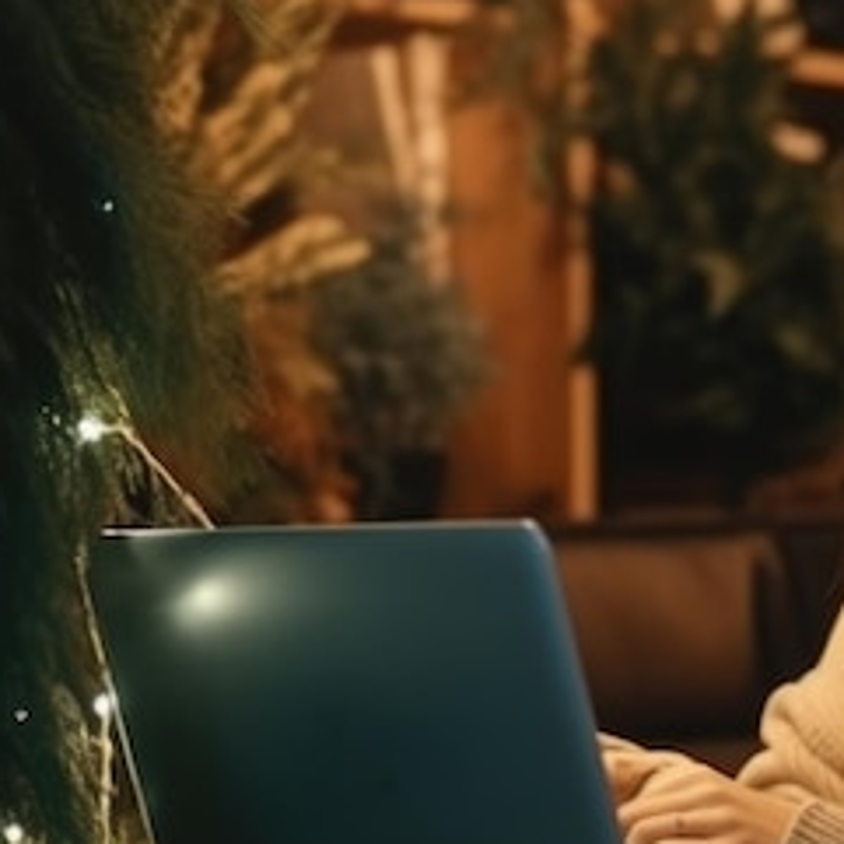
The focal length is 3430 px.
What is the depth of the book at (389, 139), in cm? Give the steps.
Edges: (431, 31), (434, 276)
Physical span: about 25.6 cm
Span in the image = sqrt((434 - 431)^2 + (276 - 31)^2) = 245 px
Distance = focal length * physical span / span in the image = 3430 * 25.6 / 245 = 358.4 cm
